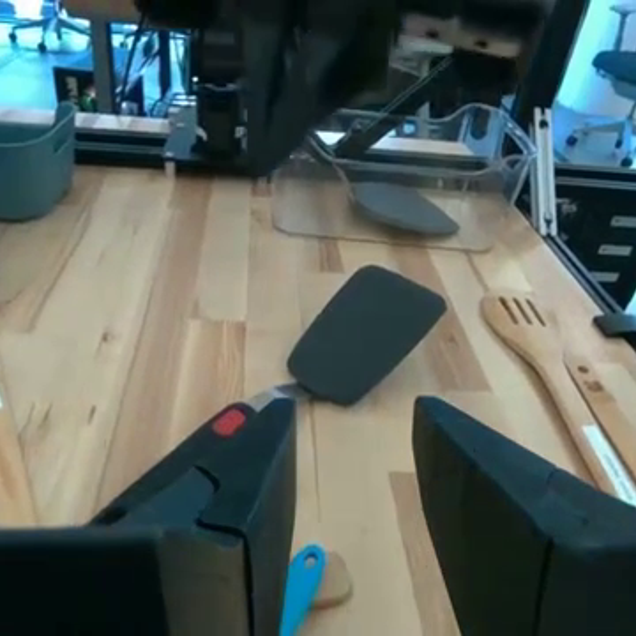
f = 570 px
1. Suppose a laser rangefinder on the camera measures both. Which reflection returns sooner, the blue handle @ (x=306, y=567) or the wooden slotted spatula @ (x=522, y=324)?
the blue handle
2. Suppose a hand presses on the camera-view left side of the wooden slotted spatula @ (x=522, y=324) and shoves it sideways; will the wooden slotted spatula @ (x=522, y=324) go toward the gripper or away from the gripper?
away from the gripper
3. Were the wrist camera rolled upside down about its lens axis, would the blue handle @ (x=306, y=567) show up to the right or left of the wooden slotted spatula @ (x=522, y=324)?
right
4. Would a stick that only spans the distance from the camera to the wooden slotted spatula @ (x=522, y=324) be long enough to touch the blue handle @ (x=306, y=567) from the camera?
yes
